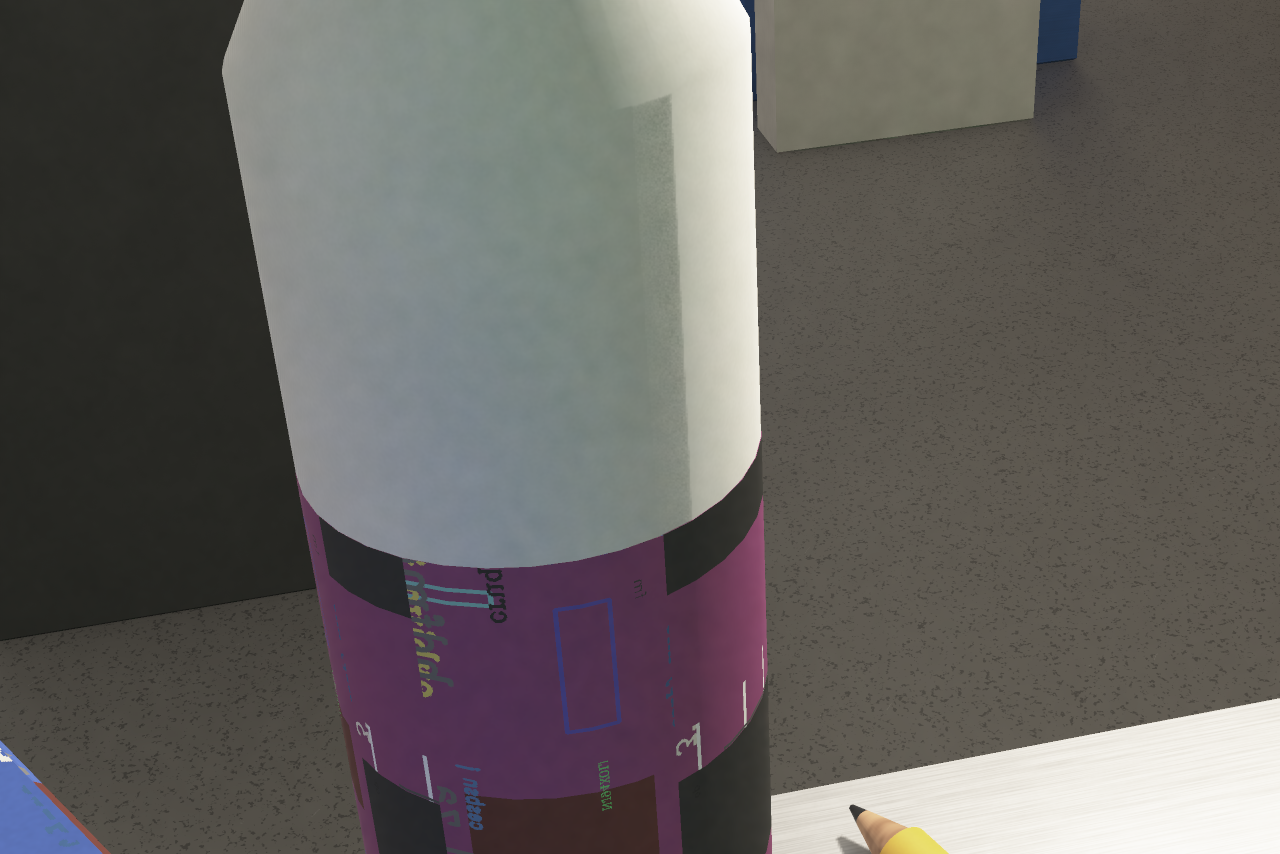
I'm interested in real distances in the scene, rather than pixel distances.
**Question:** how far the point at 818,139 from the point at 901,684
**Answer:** 1.23 m

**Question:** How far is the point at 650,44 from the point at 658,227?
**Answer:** 0.03 m

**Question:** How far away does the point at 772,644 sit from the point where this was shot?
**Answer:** 1.56 m

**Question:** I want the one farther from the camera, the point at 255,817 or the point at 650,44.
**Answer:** the point at 255,817

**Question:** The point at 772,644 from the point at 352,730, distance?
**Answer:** 1.24 m

